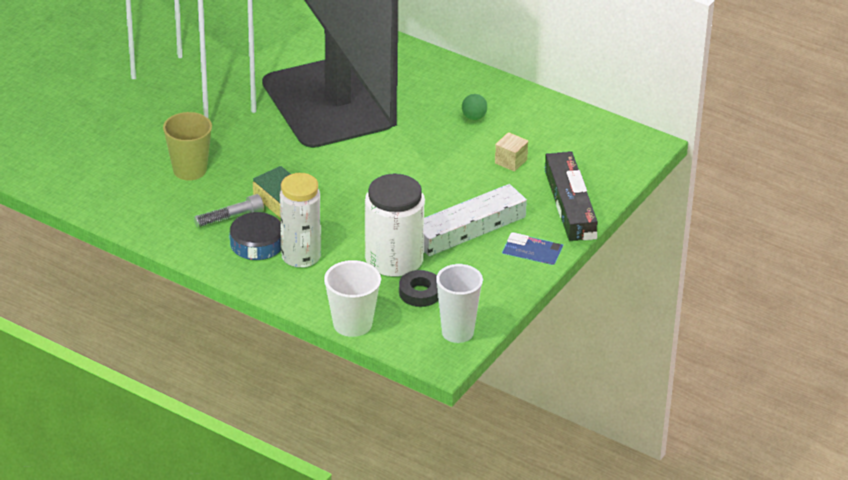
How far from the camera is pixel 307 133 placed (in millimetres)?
4108

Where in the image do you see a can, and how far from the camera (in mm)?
(256, 236), 3860 mm

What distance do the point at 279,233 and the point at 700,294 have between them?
4.392 feet

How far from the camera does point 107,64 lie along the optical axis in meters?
4.27

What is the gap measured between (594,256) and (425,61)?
462 millimetres

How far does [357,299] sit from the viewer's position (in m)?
3.67

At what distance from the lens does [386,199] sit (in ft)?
12.35

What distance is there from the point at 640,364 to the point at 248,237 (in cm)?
93.5

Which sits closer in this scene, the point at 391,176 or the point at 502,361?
the point at 391,176

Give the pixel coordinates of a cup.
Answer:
(188, 144)

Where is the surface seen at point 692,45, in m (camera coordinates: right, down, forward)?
(0.432, -0.313, 4.010)

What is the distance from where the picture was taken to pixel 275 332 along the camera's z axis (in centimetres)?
484.4

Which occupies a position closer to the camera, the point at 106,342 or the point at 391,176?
the point at 391,176

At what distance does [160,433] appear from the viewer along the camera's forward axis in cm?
349.0

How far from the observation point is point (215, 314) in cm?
488.2

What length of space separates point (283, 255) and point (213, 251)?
11.5 centimetres

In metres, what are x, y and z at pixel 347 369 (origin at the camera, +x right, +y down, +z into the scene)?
(-0.146, 0.248, 4.765)

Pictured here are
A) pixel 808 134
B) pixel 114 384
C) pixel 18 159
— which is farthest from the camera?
pixel 808 134

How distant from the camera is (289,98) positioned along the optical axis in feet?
13.72
